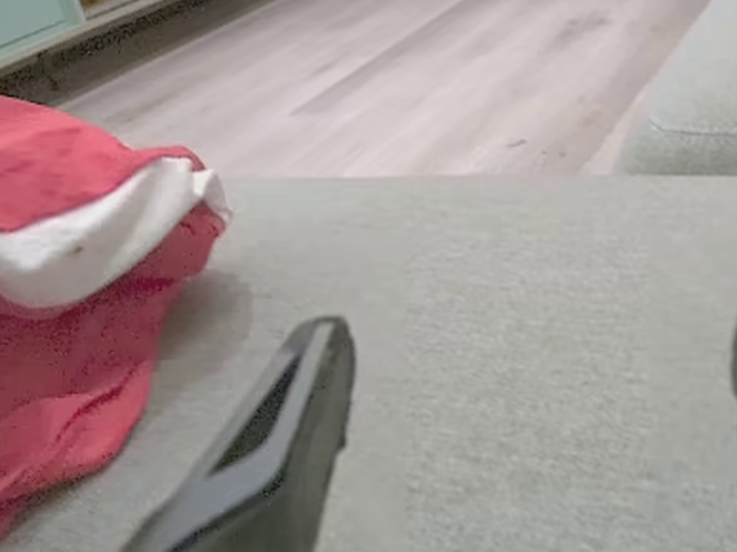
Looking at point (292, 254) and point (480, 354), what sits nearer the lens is point (480, 354).
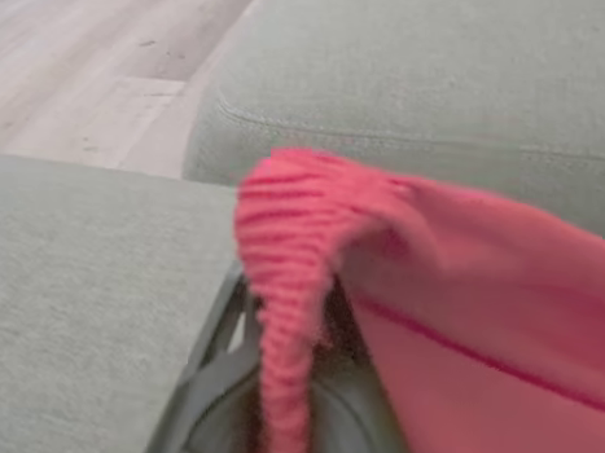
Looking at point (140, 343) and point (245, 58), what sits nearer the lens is point (140, 343).
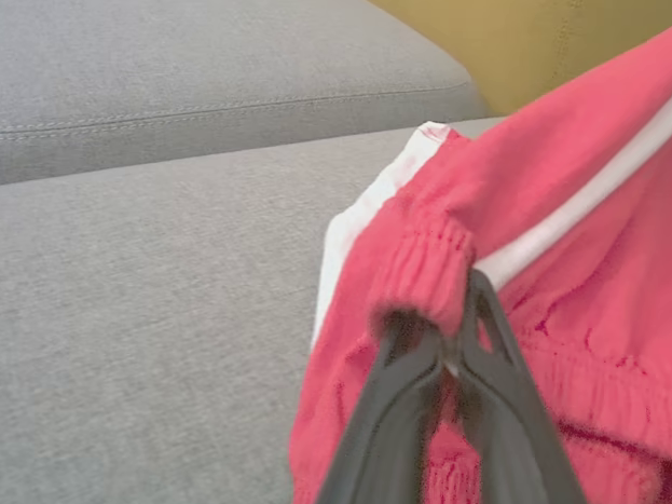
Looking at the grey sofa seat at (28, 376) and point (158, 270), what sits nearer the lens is the grey sofa seat at (28, 376).
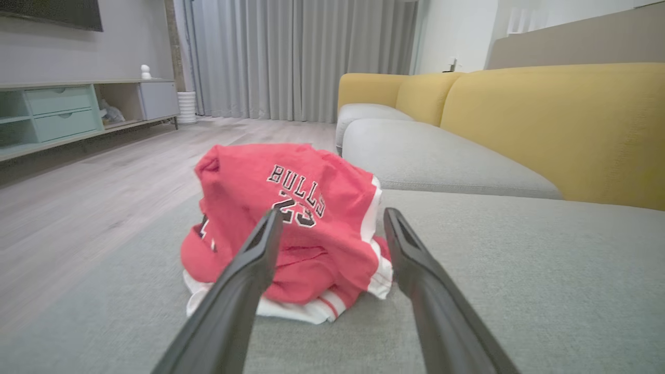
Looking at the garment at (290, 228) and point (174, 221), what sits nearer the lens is the garment at (290, 228).
